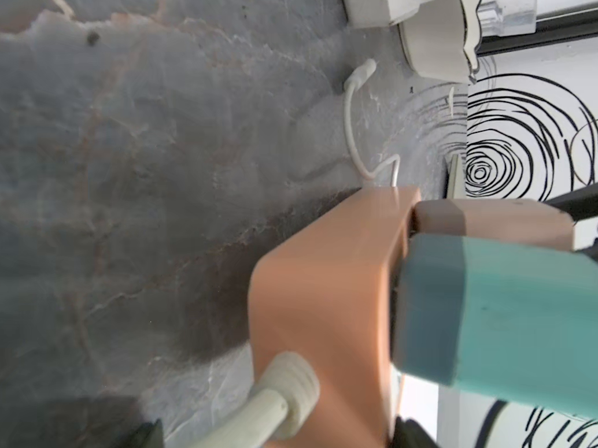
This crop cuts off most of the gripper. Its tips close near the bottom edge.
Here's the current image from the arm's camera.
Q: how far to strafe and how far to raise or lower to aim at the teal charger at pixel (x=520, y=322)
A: Right by 2 in / up by 1 in
